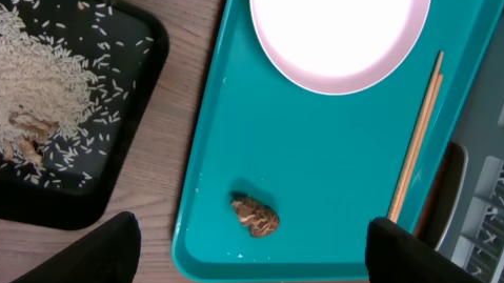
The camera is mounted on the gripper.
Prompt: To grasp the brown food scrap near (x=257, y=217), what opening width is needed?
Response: 3 cm

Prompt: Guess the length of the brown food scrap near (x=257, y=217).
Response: 5 cm

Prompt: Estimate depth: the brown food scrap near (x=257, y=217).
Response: 34 cm

